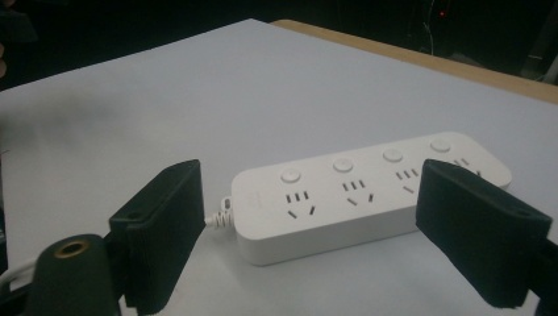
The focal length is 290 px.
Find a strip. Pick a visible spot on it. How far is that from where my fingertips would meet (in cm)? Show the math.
Where the fingertips would meet: pixel (301, 174), depth ≈ 11.2 cm
Strip: pixel (367, 194), depth ≈ 19.9 cm
Ahead = object depth − fingertip depth = 19.9 − 11.2 = 8.7 cm
Right of the fingertips ≈ 5.3 cm
Down from the fingertips ≈ 1.9 cm
Straight-line distance = √(ahead² + right² + down²) = √(8.7² + 5.3² + 1.9²) = 10.4 cm
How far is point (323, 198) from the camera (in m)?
0.199
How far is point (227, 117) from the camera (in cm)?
34.8
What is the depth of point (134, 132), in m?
0.337
